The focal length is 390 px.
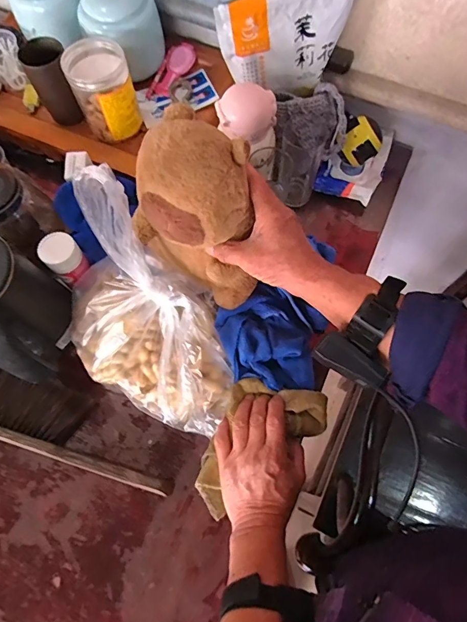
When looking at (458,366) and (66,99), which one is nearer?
(458,366)

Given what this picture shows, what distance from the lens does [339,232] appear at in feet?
2.033

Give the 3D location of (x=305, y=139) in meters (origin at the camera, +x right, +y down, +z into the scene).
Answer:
(0.107, -0.253, 0.581)

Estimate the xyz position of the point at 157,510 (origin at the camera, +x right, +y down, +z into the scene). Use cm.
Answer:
(-9.4, 24.7, 48.9)

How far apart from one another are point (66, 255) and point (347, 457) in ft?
2.169

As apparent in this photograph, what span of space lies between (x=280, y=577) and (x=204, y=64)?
75.2 cm

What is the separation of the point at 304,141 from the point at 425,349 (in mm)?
371

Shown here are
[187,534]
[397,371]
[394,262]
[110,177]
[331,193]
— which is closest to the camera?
[110,177]

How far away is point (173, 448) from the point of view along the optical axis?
513 mm

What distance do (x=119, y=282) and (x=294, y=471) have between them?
0.995ft

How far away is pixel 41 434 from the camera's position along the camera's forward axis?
1.669 feet

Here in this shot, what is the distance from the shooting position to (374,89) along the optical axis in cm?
59.5

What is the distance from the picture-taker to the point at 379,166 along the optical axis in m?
0.658

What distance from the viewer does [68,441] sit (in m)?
0.518

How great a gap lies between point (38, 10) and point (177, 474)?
718mm

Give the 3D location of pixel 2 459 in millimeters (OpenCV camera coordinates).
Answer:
(-297, 192, 514)

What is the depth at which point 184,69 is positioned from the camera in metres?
0.662

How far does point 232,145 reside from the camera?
14.90 inches

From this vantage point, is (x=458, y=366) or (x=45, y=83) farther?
(x=45, y=83)

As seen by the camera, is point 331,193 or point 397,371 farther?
point 331,193

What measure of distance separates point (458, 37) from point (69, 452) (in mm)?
724

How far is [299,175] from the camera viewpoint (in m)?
0.641

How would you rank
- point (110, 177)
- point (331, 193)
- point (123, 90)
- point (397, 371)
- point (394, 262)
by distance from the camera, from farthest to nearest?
point (394, 262) → point (331, 193) → point (123, 90) → point (397, 371) → point (110, 177)
